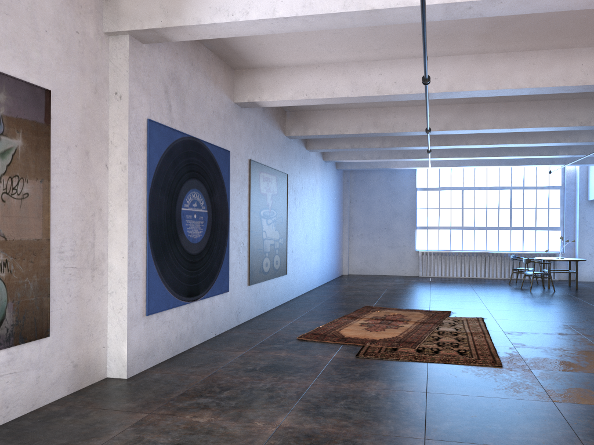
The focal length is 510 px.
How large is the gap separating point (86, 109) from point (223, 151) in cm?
274

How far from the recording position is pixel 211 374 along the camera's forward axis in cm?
538

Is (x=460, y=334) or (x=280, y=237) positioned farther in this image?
(x=280, y=237)

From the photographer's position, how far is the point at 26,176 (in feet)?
13.6

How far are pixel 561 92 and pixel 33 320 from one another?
22.9 feet

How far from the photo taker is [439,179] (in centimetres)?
1727

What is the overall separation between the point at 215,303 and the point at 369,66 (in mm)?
4058

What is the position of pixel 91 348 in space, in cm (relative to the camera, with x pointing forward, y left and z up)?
(498, 220, -111)

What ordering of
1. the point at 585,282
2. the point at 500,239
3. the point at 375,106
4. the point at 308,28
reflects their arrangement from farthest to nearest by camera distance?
the point at 500,239 → the point at 585,282 → the point at 375,106 → the point at 308,28

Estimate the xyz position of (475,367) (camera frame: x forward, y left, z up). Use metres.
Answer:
(5.73, -1.75, -1.49)

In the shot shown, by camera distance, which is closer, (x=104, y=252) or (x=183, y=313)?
(x=104, y=252)

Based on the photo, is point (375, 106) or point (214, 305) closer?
point (214, 305)

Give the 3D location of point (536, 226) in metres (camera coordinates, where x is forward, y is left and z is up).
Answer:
(16.63, -7.06, 0.24)

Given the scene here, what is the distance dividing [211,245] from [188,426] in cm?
347

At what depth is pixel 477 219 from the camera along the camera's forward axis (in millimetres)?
17012

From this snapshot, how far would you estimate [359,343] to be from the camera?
6833mm

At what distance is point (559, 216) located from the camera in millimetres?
16477

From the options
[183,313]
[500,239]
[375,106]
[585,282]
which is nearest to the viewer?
[183,313]

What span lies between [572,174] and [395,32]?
12211 millimetres

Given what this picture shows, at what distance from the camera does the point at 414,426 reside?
13.0 feet

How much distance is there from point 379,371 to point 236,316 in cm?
322

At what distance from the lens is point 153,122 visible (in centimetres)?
560

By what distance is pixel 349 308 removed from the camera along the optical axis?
9971 mm
